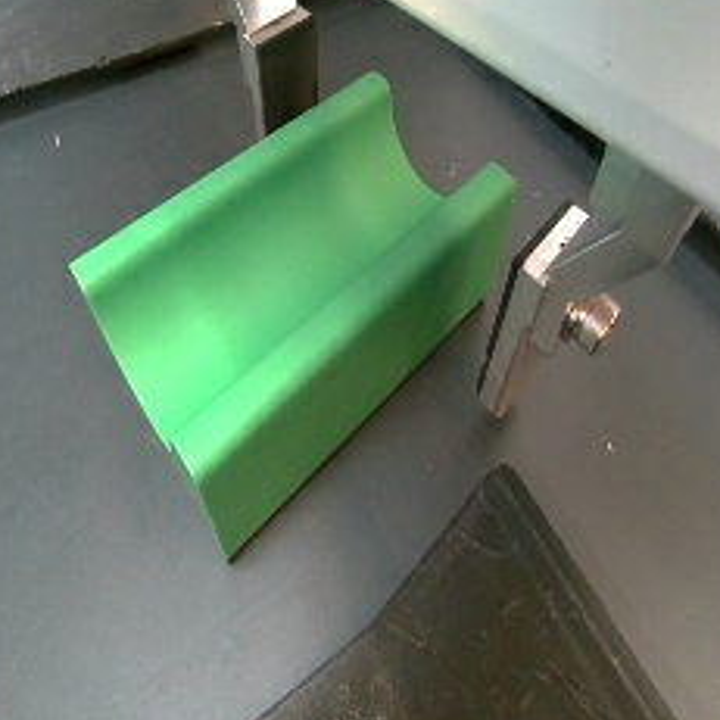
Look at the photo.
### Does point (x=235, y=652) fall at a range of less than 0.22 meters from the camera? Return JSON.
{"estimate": true}

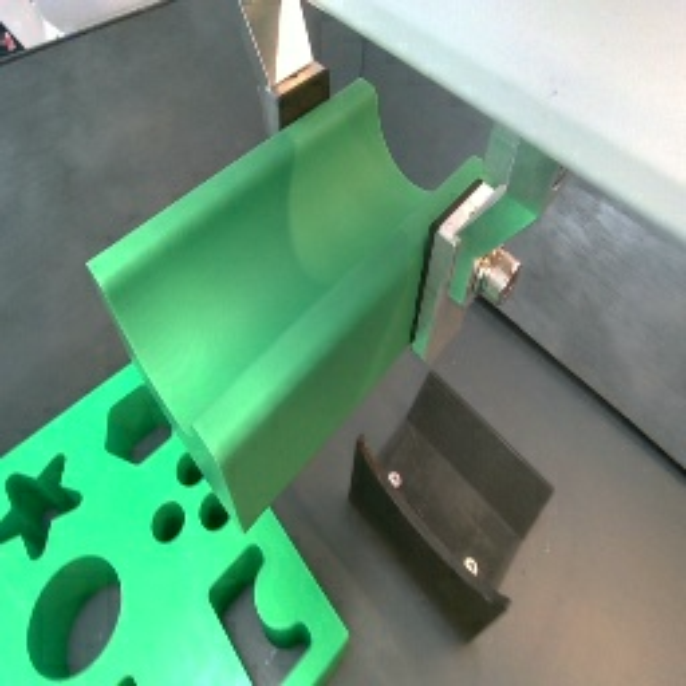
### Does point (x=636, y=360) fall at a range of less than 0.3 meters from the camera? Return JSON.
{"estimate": false}

